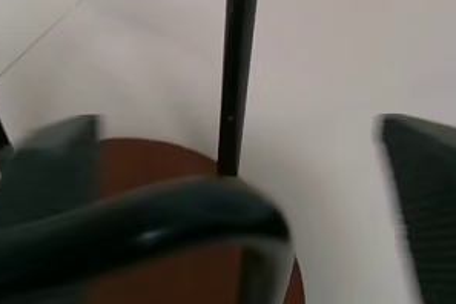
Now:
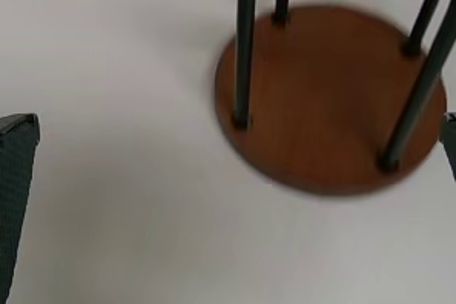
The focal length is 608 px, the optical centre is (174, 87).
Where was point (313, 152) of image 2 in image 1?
out of view
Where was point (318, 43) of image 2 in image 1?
out of view
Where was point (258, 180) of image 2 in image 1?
out of view
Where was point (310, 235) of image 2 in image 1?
out of view
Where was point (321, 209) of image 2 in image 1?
out of view
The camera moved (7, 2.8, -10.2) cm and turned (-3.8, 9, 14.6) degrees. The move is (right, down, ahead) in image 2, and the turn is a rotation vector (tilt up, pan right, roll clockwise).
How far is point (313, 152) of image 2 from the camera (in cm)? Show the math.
Same point in image 1: out of view, so can't triangulate
Depth by eye: about 25.9 cm
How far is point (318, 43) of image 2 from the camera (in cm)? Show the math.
Same point in image 1: out of view, so can't triangulate
Depth by eye: about 29.3 cm
